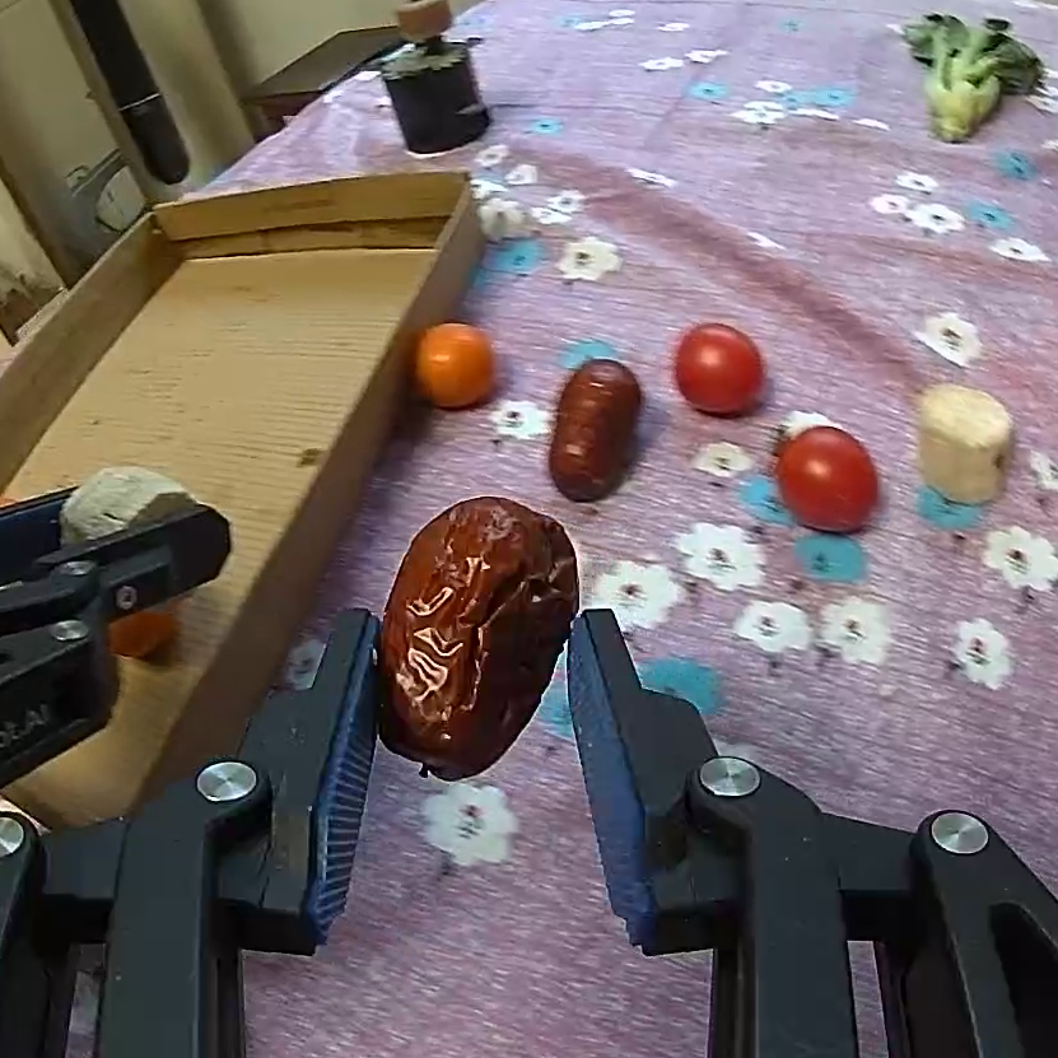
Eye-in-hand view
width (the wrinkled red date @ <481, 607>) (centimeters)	3
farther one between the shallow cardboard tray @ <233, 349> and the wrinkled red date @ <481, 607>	shallow cardboard tray
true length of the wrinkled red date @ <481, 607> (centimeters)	4
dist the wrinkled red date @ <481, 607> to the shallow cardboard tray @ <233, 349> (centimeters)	28
